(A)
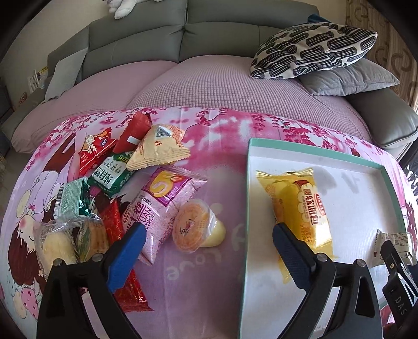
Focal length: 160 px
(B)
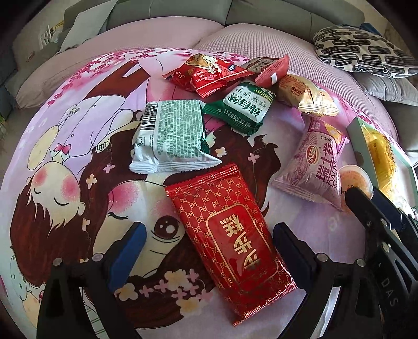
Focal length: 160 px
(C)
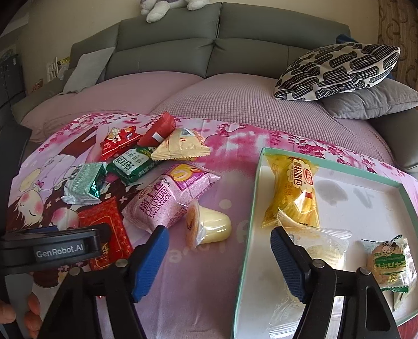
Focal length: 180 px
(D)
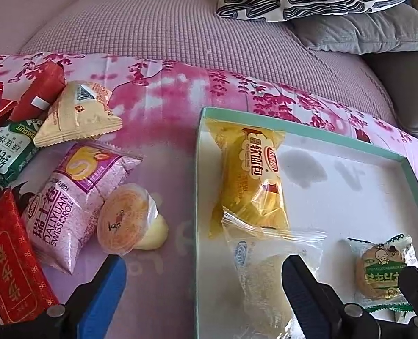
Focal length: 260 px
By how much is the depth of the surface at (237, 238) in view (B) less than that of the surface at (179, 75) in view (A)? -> 30.9 cm
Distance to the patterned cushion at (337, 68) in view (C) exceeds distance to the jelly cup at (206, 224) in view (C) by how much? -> 16.1 cm
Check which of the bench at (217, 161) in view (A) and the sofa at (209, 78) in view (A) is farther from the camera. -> The sofa
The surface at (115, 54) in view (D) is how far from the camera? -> 31.6 cm
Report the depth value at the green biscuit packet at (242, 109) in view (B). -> 13.0 cm
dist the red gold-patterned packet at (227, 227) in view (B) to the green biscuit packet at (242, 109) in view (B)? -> 9.9 cm
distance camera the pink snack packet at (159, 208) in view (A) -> 14.1 cm
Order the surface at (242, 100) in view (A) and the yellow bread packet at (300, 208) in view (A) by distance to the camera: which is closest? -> The yellow bread packet at (300, 208) in view (A)
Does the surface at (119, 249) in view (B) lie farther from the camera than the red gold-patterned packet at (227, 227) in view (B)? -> No
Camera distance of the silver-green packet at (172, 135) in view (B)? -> 11.0 cm
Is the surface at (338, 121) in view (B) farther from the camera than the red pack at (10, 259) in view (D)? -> Yes
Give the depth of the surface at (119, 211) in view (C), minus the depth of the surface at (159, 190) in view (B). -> 6.5 cm
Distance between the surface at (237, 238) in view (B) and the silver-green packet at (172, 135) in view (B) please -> 8.4 cm
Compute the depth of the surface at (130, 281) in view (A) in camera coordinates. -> 10.3 cm
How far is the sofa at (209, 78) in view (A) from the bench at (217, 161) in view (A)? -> 28.9 cm
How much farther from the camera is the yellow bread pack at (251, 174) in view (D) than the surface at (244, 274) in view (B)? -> 8.5 cm
